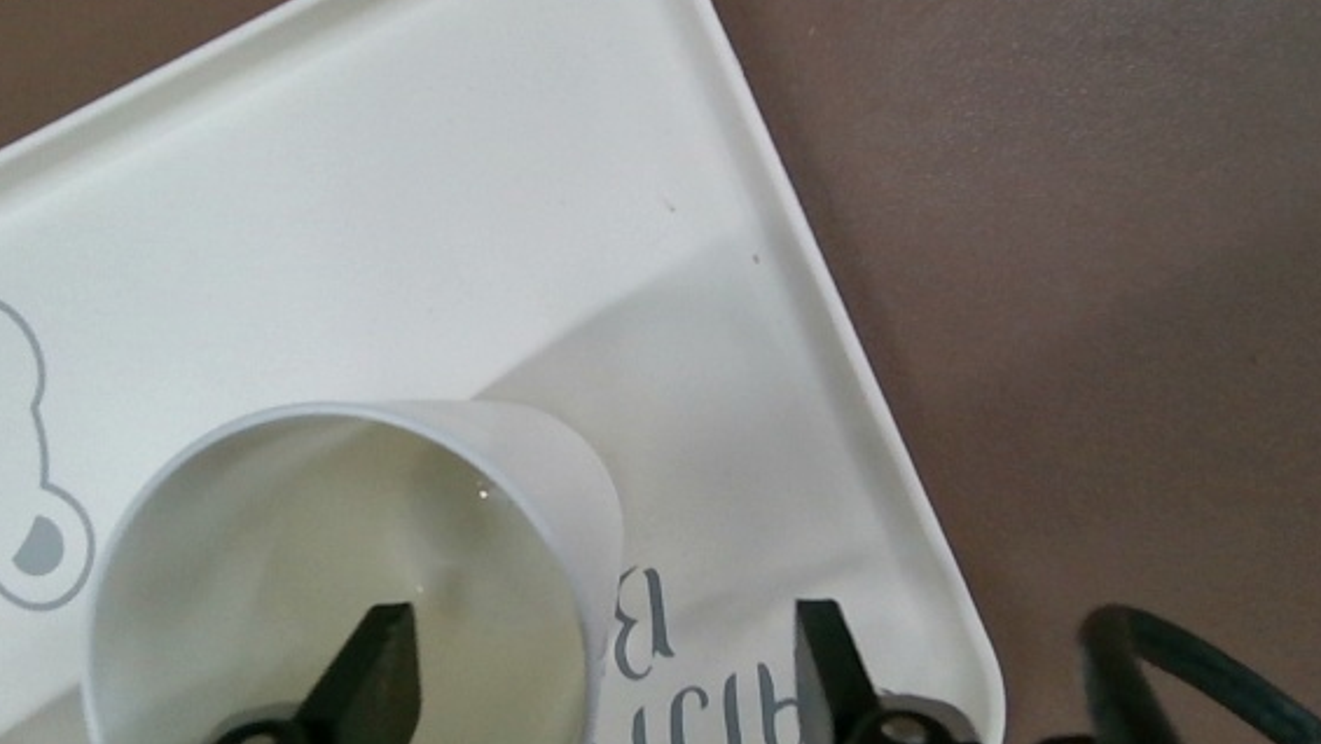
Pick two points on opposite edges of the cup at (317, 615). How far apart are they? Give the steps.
True size ≈ 7.7 cm
Edges: (94, 584), (601, 656)
Size in pixels = √((601 - 94)² + (656 - 584)²) = 512 px
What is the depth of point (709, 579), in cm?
20.4
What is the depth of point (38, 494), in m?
0.227
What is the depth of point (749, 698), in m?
0.203
